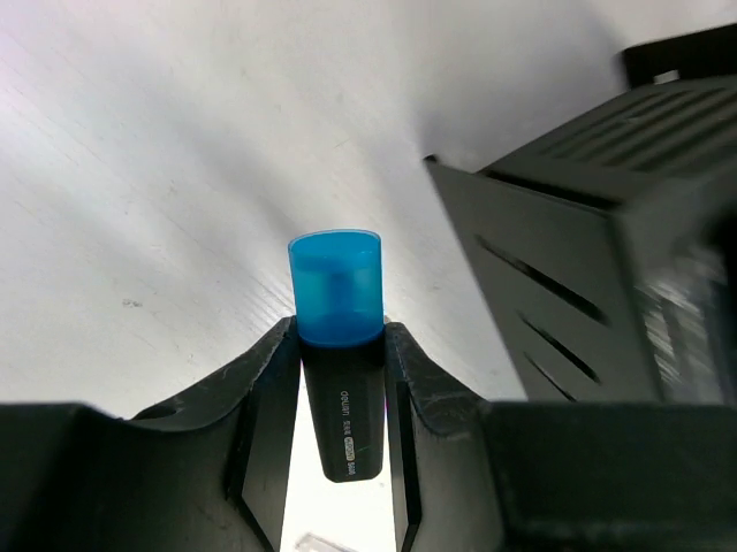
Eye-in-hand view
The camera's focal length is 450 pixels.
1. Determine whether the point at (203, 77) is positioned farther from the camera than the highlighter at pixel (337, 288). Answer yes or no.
Yes.
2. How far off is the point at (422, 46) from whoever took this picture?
Maybe 19 centimeters.
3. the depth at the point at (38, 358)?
Close to 20 centimeters.
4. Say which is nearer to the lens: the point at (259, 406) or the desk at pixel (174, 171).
The point at (259, 406), I think.
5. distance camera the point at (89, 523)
Looks like 4 centimeters.
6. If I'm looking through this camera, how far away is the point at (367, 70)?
The point at (367, 70) sits about 19 centimeters away.
